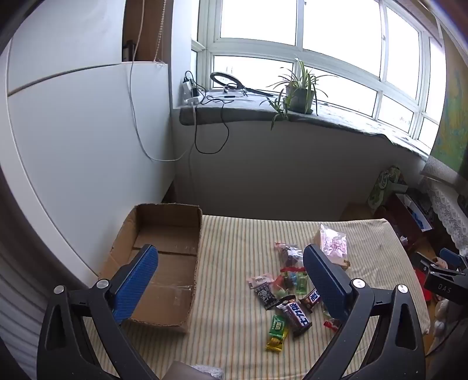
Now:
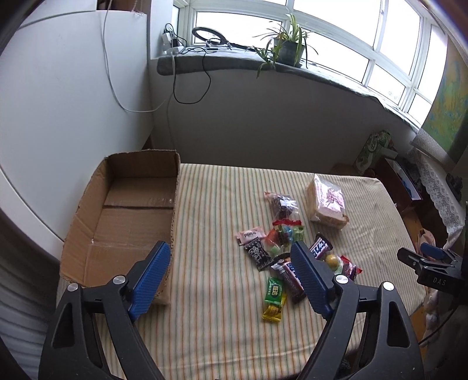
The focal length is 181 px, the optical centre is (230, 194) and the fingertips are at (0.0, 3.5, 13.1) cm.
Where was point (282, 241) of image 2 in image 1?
[287, 286]
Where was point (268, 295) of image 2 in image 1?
[272, 329]
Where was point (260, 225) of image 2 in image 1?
[270, 272]
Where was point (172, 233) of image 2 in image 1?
[195, 277]
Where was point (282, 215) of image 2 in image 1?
[289, 263]
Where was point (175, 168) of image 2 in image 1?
[197, 221]
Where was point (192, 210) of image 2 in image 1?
[211, 257]
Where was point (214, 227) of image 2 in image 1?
[230, 273]
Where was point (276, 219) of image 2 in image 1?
[283, 266]
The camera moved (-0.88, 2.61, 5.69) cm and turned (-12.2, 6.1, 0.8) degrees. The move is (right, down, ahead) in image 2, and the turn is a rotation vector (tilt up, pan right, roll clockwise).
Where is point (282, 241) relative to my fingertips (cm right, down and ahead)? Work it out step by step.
Match in image 1: (287, 286)
Lens distortion: too large to triangulate
Depth by eye ≈ 27.7 cm
Right of the camera ≈ 8.4 cm
Down from the camera ≈ 7.6 cm
Offset = (right, down, depth) - fingertips = (8.4, 7.6, 27.7) - (0.0, 3.5, 13.1) = (8.4, 4.1, 14.6) cm
Between the fingers? no
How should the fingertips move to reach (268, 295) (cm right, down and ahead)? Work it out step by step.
Match in image 1: (272, 329)
Lens distortion: too large to triangulate
Depth by eye ≈ 22.0 cm
Right of the camera ≈ 5.3 cm
Down from the camera ≈ 14.0 cm
Offset = (right, down, depth) - fingertips = (5.3, 14.0, 22.0) - (0.0, 3.5, 13.1) = (5.3, 10.5, 8.9) cm
Between the fingers? no
